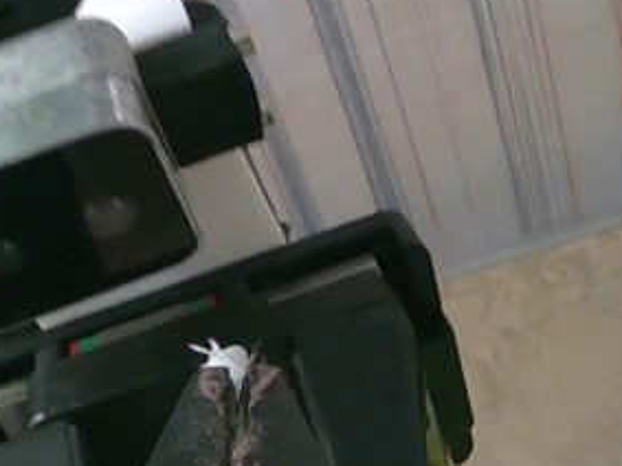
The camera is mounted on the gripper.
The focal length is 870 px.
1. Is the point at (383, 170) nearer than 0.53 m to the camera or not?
no
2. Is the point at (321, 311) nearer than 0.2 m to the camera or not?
yes
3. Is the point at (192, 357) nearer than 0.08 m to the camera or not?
no
